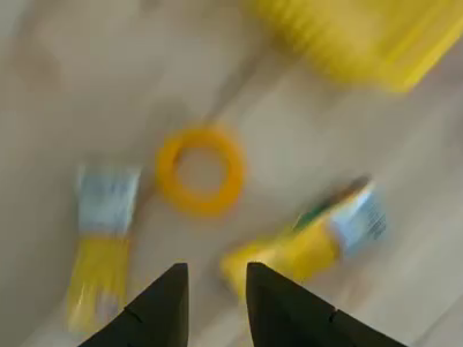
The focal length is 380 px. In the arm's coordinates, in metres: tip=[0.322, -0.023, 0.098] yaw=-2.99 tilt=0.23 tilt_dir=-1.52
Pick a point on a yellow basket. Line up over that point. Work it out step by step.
Yellow basket: pixel (348, 44)
Spot straight below the gripper: (199, 220)
Error right in the picture: about 0.065 m
Error up in the picture: about 0.087 m
Picture right, in the arm's axes = (cos(yaw), sin(yaw)) = (cos(-2.99), sin(-2.99)) = (-0.989, -0.151)
Picture up, in the arm's axes = (-sin(yaw), cos(yaw)) = (0.151, -0.989)
Move = error right * picture right + error up * picture up = 0.065 * (-0.989, -0.151) + 0.087 * (0.151, -0.989) = (-0.051, -0.096) m
Goal = tip + move = (0.322, -0.023) + (-0.051, -0.096) = (0.271, -0.119) m
Distance to move = sqrt((-0.051)^2 + (-0.096)^2) = 0.109 m
Lined up to begin with (within 0.02 m)? 0.109 >= 0.02, so no
